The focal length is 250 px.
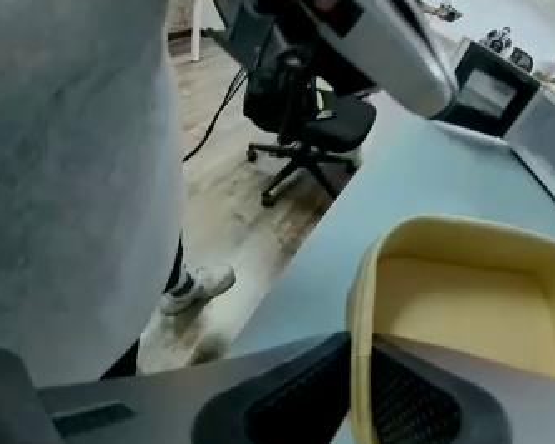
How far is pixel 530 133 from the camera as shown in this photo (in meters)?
0.495

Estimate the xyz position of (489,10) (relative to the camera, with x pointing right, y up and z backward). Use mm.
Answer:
(3259, 3693, -2367)

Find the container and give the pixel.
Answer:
[489, 330]

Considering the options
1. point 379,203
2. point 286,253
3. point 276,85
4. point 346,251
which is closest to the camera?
point 346,251

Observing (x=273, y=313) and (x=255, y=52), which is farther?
(x=273, y=313)

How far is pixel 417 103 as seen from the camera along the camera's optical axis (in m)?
0.102

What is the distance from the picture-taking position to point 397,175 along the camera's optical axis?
429 mm

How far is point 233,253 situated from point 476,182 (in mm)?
999

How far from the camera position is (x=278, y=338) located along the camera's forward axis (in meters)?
0.260

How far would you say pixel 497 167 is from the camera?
0.499 meters

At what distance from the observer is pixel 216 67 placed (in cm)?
226.9

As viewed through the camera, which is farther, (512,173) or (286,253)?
(286,253)

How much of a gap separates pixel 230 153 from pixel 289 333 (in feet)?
4.675

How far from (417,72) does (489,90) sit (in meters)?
0.709

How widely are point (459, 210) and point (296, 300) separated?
349 mm

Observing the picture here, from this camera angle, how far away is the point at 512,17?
86.29 inches

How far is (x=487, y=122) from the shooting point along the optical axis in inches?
21.98

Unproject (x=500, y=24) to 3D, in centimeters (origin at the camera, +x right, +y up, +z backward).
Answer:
(353.3, 351.8, -238.9)
